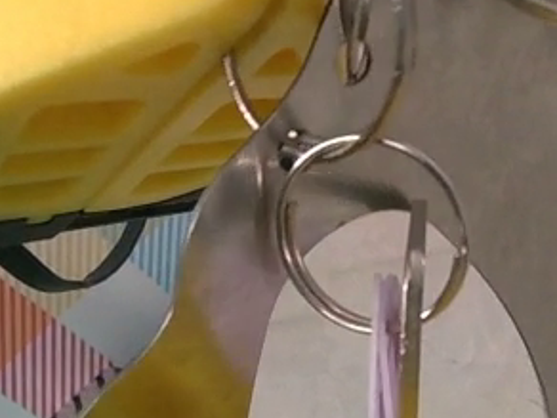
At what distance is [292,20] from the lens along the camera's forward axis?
0.06 m

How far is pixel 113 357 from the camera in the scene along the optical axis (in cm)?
77.5

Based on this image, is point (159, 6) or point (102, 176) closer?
point (159, 6)

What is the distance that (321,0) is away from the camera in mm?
62

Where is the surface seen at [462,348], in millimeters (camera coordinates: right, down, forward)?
(122, 92, 486)

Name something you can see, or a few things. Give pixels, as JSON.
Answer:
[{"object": "small split ring", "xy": [350, 233]}, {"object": "keys", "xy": [390, 388]}]

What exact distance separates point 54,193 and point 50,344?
693mm

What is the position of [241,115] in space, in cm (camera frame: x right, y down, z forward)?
(-0.4, -1.0, 8.2)

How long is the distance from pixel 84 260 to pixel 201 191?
2.079ft

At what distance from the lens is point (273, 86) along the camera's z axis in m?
0.07

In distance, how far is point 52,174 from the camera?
8.5cm

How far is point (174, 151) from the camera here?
0.291ft

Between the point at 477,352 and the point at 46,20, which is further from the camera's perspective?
the point at 477,352

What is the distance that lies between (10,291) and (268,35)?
0.70 meters

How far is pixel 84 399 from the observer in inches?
29.93

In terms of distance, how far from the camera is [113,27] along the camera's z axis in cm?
6.1
